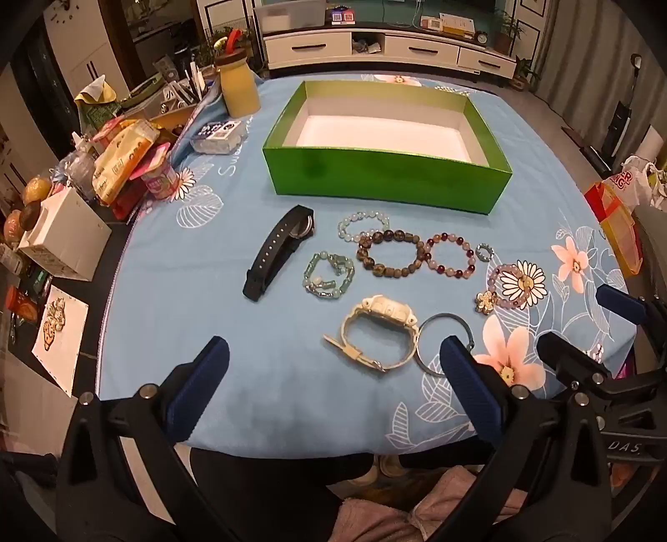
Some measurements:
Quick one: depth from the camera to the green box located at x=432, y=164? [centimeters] 23.2 cm or so.
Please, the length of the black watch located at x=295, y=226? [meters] Probably 0.109 m.
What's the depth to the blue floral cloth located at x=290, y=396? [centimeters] Around 19.7 cm.
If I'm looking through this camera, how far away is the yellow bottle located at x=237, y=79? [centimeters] Somewhere near 35.8 cm.
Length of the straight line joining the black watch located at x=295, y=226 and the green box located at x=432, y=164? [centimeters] I get 15.7 cm.
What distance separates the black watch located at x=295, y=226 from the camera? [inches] The camera is 10.6 in from the black watch located at x=295, y=226.
